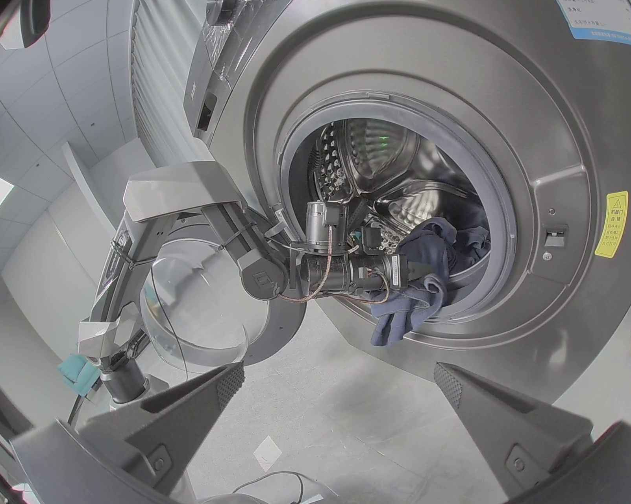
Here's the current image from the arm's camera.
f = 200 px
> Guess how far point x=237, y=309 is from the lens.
43 centimeters
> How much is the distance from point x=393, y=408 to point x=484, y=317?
40 centimeters
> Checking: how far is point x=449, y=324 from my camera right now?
25 centimeters
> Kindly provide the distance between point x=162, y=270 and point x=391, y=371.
64 centimeters
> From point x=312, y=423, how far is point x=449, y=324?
52 centimeters
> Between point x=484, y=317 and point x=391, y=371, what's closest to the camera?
Point x=484, y=317
